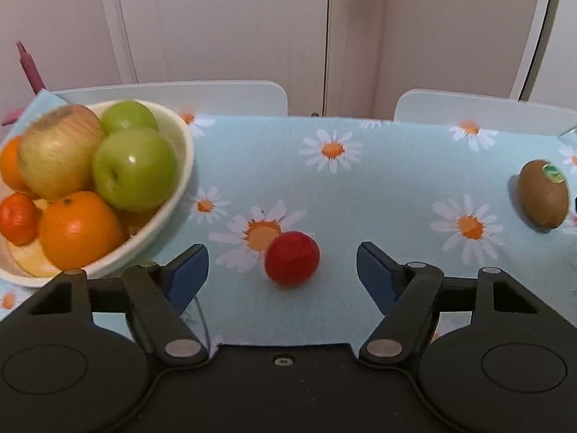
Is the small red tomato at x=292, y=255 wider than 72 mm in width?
No
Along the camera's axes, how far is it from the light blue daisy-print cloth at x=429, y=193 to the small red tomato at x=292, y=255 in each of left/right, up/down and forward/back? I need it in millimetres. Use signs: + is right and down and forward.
[-110, +30, -63]
